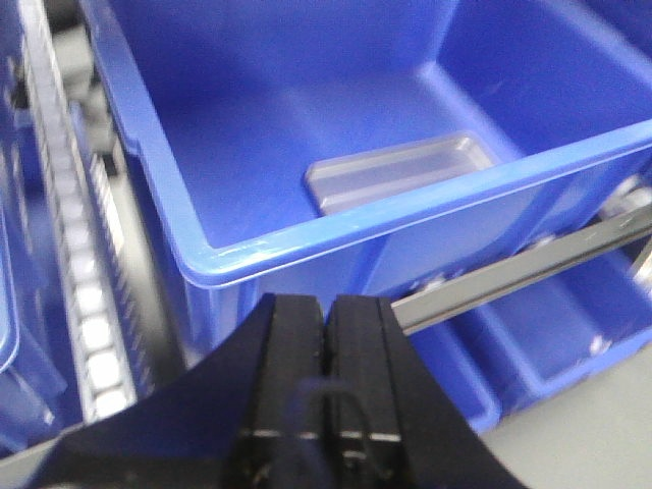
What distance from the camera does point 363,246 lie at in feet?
1.133

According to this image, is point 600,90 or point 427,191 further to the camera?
point 600,90

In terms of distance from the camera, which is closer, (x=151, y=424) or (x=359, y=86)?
(x=151, y=424)

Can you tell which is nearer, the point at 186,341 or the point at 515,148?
the point at 186,341

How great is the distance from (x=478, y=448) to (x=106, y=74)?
0.326 meters

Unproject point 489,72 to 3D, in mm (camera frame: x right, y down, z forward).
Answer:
(218, -185, 630)

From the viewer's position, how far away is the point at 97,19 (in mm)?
362

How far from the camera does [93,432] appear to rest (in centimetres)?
6.2

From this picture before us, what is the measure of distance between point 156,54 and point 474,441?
1.733 ft

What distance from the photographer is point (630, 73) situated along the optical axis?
0.486m

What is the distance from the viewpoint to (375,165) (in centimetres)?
56.1

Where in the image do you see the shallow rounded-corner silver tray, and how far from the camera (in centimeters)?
(402, 171), 56.6 centimeters

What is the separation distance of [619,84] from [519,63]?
0.122 metres

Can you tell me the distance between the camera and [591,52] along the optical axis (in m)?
0.514

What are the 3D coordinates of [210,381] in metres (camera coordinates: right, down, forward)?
(-0.016, 0.025, 0.080)

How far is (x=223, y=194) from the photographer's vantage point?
1.695 ft

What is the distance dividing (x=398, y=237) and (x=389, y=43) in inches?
14.98

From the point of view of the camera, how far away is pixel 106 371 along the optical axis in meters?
0.427
